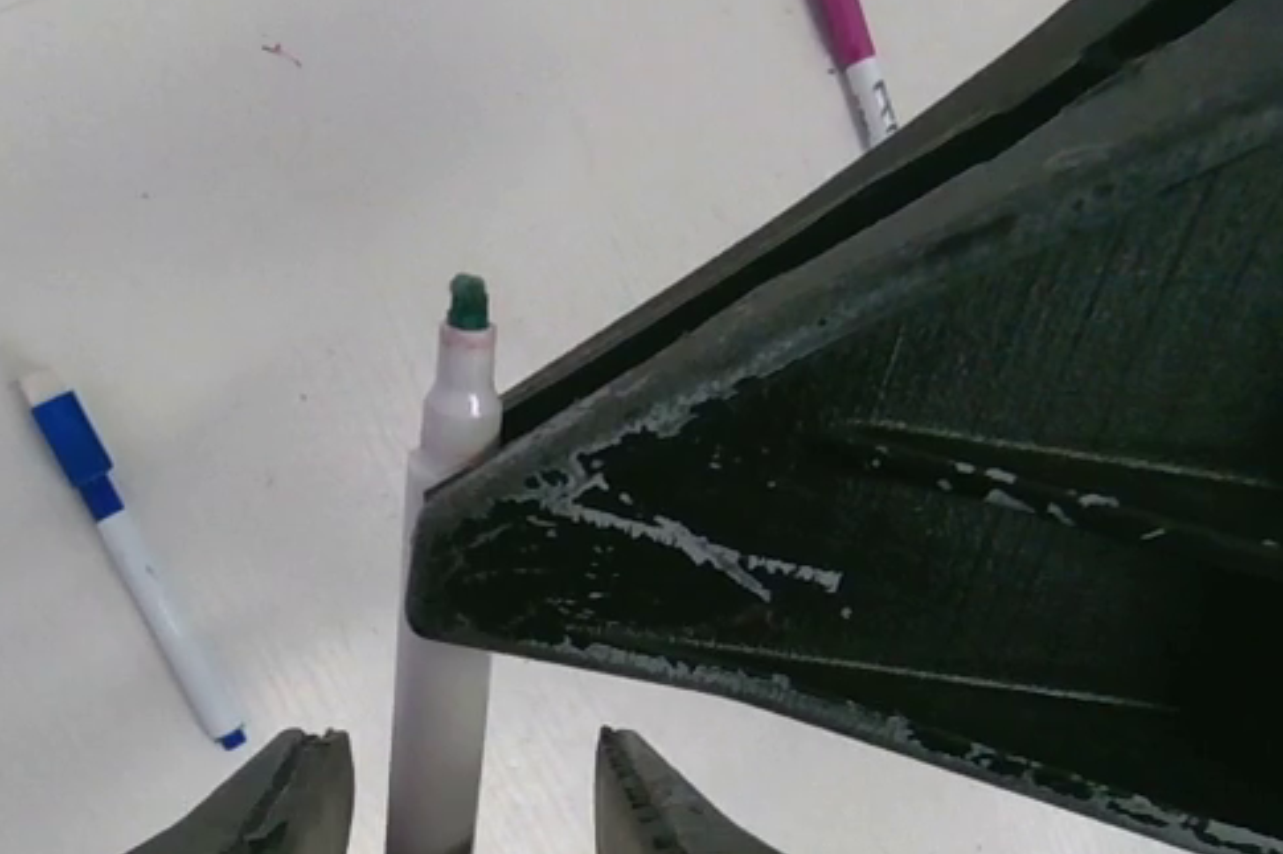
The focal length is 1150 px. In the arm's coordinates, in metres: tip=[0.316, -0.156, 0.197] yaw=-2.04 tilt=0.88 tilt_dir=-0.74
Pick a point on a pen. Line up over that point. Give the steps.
Pen: at (62, 419)
Where the gripper would land: (273, 642)
Offset right in the image ≈ -0.056 m
Offset up in the image ≈ 0.059 m
Image right, in the arm's axes = (cos(yaw), sin(yaw)) = (cos(-2.04), sin(-2.04)) = (-0.452, -0.892)
Image up, in the arm's axes = (-sin(yaw), cos(yaw)) = (0.892, -0.452)
Move = offset right × image right + offset up × image up = -0.056 × (-0.452, -0.892) + 0.059 × (0.892, -0.452) = (0.078, 0.023) m
New position = tip + move = (0.316, -0.156) + (0.078, 0.023) = (0.394, -0.133) m
Length of the move = √(0.078² + 0.023²) = 0.081 m
Lined up before the move (within 0.02 m)? 0.081 ≥ 0.02, so no
